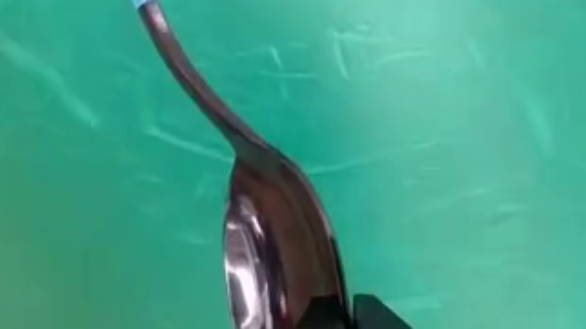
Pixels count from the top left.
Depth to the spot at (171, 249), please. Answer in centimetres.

roughly 19.6cm

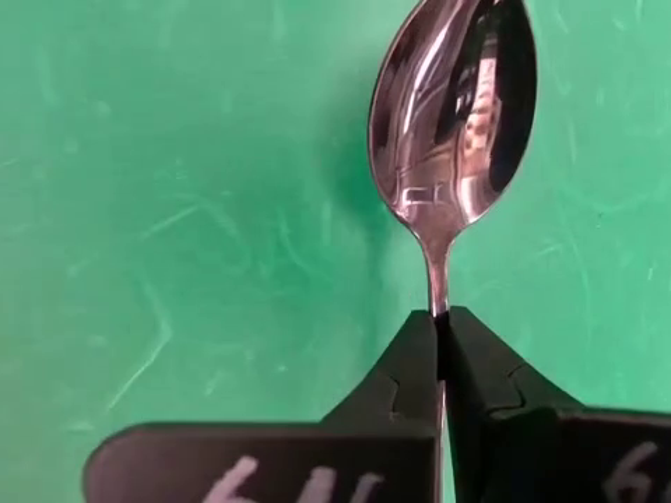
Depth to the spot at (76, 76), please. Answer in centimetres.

roughly 13.7cm

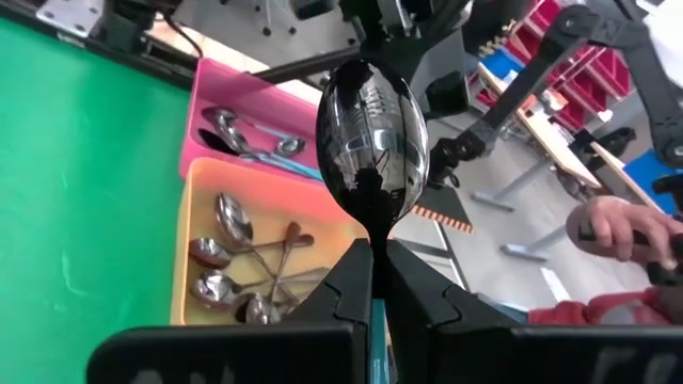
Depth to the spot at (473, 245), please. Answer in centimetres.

roughly 243.3cm

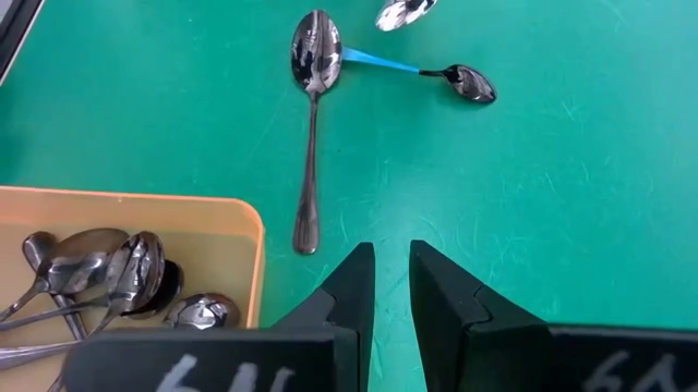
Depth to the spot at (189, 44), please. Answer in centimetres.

roughly 32.2cm

